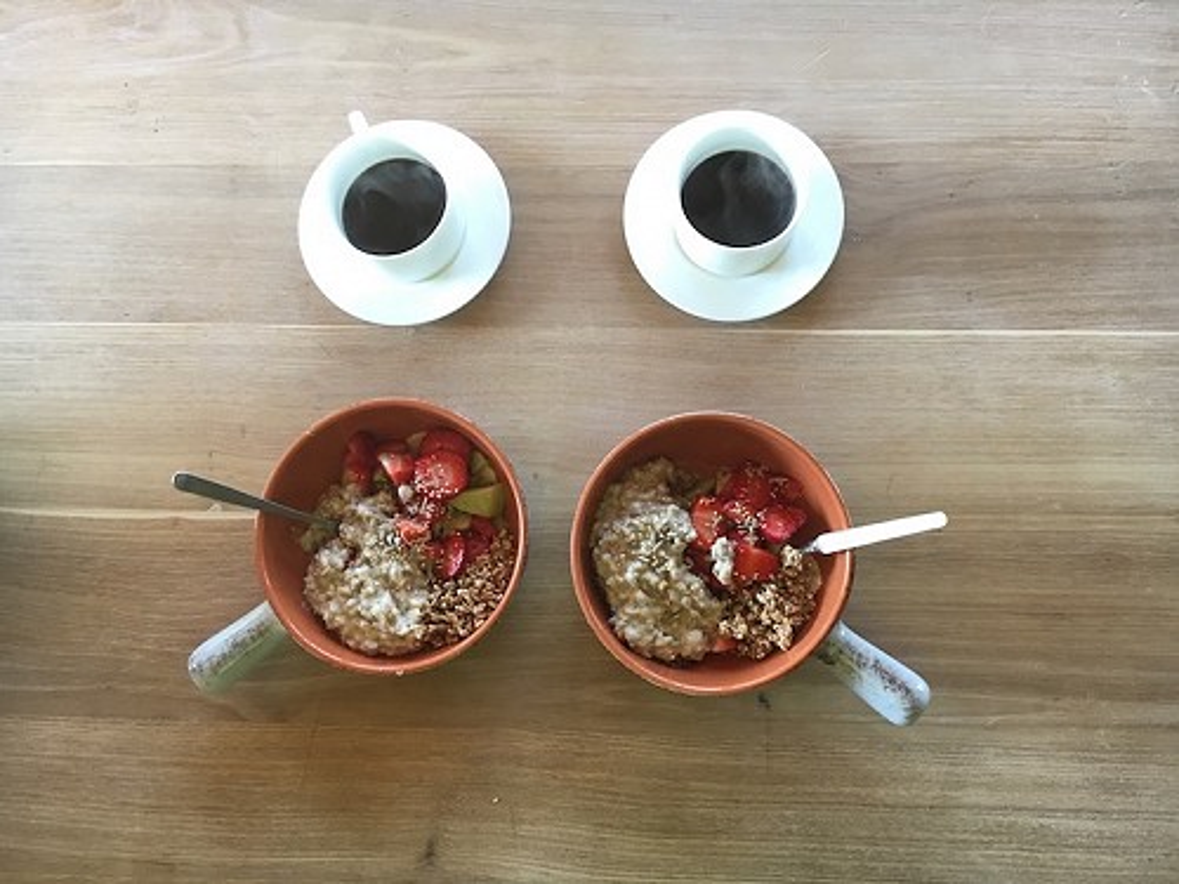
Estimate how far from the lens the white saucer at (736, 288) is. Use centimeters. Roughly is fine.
109 cm.

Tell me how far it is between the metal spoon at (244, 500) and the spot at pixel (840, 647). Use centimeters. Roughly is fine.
34 cm.

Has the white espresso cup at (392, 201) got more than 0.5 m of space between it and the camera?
Yes.

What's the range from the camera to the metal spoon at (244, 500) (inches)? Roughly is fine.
38 in.

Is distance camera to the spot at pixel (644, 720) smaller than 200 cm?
Yes.

